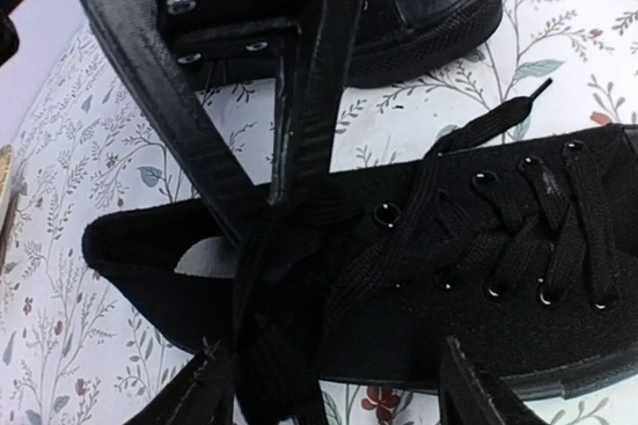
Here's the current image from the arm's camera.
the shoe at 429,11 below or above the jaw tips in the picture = above
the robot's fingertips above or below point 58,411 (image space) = above
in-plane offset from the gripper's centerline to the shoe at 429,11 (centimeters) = right by 4.5, up by 7.7
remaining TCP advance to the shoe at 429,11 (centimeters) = 13.0
